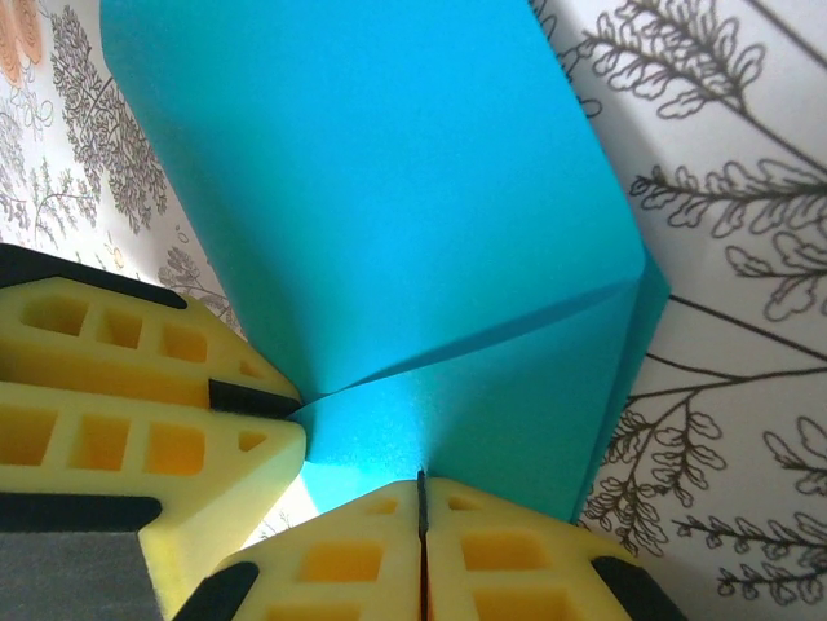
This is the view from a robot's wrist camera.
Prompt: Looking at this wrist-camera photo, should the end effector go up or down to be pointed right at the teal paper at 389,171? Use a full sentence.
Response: In the wrist camera frame, the gripper points at the teal paper at 389,171 by going up.

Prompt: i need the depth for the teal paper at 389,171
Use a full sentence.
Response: Measured from the camera, the teal paper at 389,171 is 7.8cm away.

